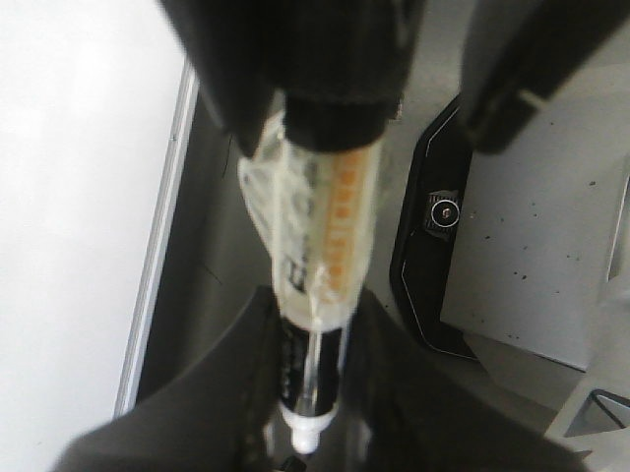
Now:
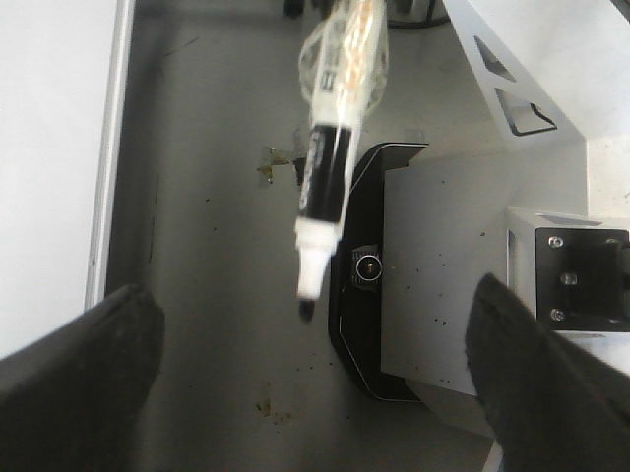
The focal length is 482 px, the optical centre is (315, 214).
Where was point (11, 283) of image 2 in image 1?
[95, 144]
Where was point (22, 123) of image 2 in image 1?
out of view
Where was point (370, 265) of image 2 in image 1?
[447, 210]
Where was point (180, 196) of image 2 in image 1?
hidden
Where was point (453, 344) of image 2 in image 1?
[530, 300]
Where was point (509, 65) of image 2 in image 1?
out of view
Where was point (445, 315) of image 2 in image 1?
[527, 269]
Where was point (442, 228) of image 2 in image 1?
[540, 176]
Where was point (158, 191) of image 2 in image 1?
hidden
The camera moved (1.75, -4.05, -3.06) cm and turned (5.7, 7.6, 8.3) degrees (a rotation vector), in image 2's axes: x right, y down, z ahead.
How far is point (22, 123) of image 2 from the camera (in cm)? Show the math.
Same point in image 1: out of view, so can't triangulate
Depth ≈ 36.8 cm
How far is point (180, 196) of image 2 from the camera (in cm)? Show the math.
Same point in image 1: hidden, so can't triangulate
Depth ≈ 107.8 cm
